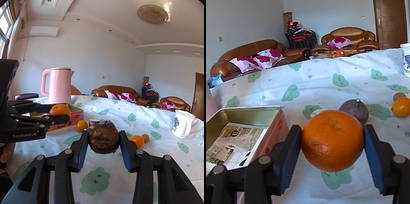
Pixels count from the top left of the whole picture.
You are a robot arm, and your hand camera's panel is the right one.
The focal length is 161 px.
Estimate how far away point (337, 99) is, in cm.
36.8
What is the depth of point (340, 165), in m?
0.10
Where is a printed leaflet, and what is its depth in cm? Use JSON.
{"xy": [229, 150], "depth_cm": 22.0}
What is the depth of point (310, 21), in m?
4.29
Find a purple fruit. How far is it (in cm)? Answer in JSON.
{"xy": [355, 110], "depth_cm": 23.8}
